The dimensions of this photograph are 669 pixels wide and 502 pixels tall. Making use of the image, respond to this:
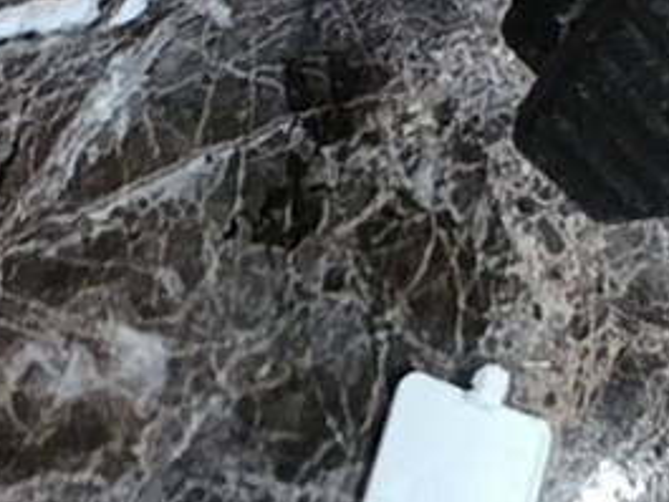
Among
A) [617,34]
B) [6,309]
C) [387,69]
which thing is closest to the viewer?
[617,34]

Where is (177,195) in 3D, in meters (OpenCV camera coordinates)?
(-0.020, -0.007, 0.109)

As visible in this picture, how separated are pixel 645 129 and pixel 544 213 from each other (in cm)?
5.6

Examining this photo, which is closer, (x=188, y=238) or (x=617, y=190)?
(x=617, y=190)

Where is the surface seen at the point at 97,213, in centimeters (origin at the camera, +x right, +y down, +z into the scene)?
(-2.9, -0.5, 10.5)

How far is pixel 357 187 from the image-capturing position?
0.383 ft

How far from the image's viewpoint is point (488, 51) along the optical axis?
13.0cm

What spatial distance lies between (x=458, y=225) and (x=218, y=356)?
3.9cm

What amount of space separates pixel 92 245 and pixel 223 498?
0.113 ft

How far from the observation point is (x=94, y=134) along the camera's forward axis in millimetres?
107

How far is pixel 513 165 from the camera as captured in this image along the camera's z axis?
0.414 ft

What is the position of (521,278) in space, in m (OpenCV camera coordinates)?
(0.027, 0.004, 0.122)

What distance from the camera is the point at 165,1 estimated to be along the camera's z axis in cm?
11.4

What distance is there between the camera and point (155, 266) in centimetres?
10.5

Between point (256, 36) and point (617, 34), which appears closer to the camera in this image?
point (617, 34)

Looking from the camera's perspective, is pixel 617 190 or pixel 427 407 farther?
pixel 427 407

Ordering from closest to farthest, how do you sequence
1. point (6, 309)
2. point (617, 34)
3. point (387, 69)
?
1. point (617, 34)
2. point (6, 309)
3. point (387, 69)

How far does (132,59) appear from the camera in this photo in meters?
0.111

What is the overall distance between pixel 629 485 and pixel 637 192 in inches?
2.40

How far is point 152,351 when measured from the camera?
0.103m

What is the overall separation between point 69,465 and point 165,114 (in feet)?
0.150

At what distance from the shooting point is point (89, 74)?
10.8cm
